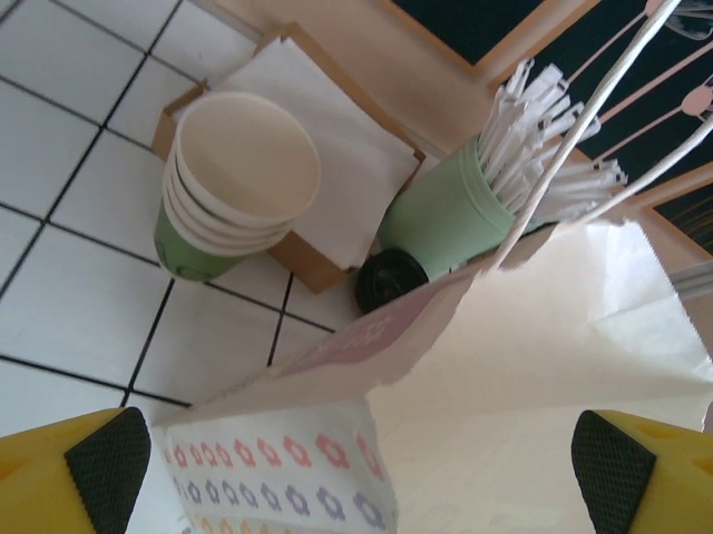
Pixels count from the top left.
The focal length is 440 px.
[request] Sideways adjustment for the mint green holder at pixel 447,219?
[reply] Something like 8.6 centimeters right.
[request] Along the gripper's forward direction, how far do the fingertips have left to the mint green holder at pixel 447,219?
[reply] The mint green holder at pixel 447,219 is 33.5 centimeters ahead.
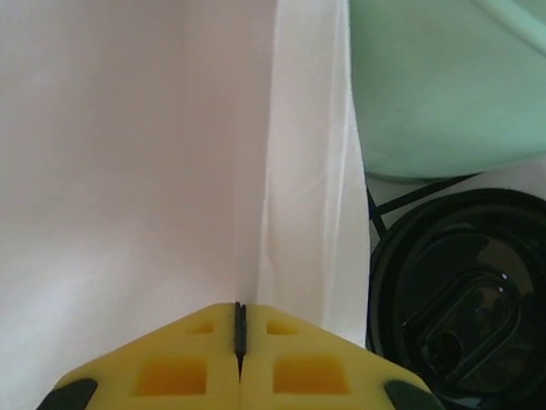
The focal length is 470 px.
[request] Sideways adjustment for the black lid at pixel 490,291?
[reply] Something like 9.5 centimeters right.
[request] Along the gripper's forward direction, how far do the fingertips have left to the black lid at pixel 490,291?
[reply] The black lid at pixel 490,291 is 6.6 centimeters ahead.
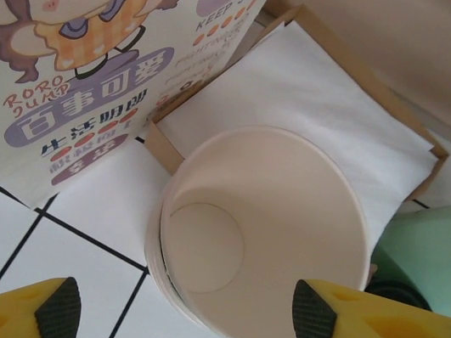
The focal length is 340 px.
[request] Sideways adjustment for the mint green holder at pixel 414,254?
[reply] Something like 20.1 centimeters right.
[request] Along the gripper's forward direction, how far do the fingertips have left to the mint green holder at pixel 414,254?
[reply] The mint green holder at pixel 414,254 is 16.0 centimeters ahead.
